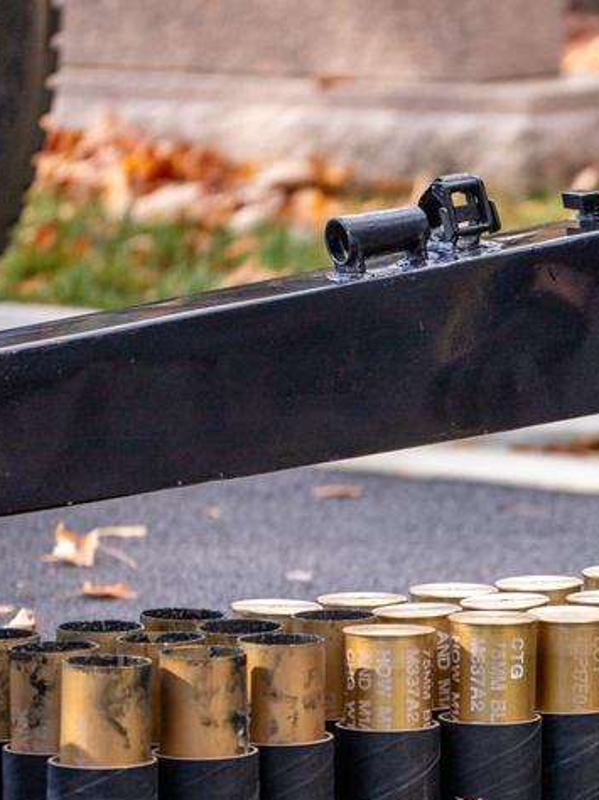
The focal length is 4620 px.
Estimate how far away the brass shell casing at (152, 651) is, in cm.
548.8
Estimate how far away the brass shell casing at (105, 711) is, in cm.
511.7
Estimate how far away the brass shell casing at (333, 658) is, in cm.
570.7
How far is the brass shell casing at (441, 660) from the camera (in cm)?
577.0
